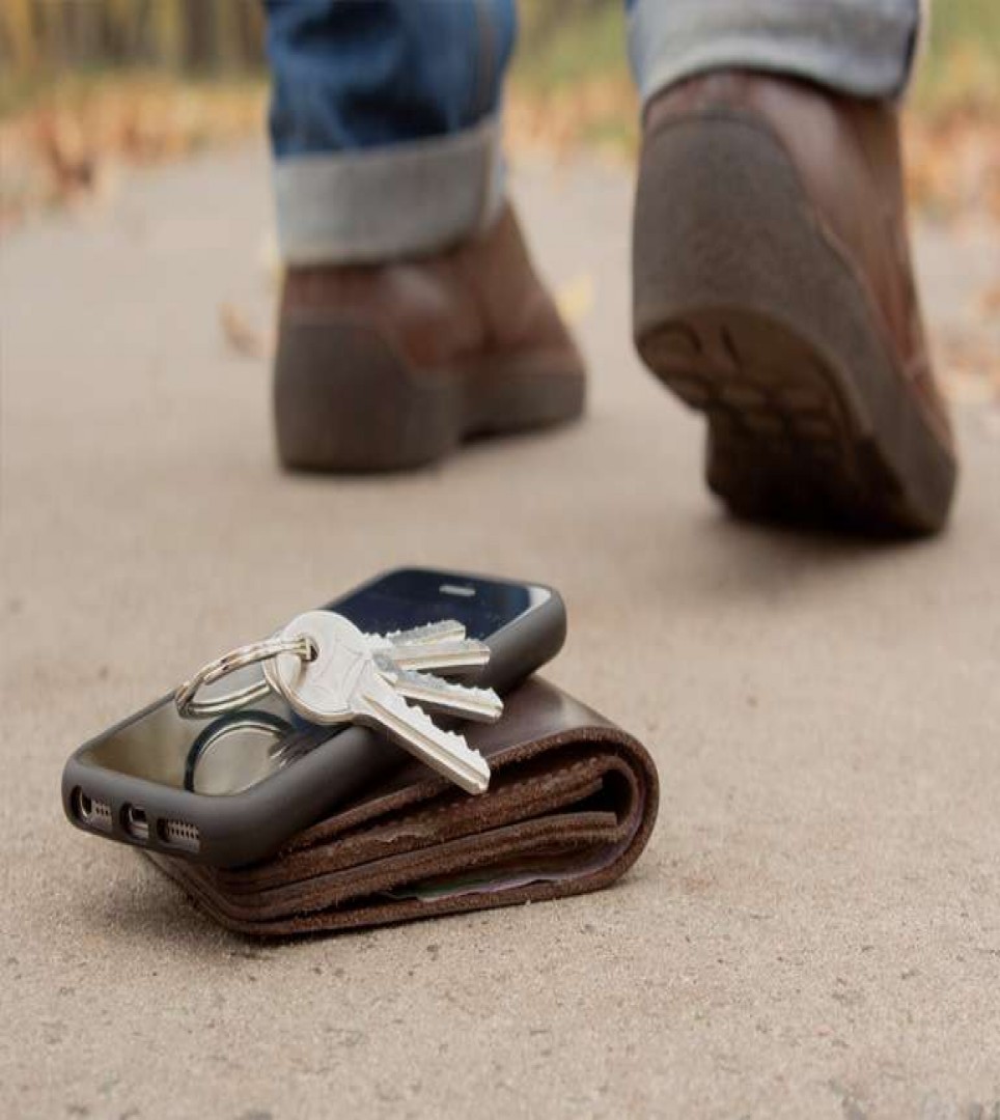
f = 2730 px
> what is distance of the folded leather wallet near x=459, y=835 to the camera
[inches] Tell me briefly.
Looks like 21.7 inches.
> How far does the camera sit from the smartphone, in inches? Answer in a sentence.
Its depth is about 21.3 inches.
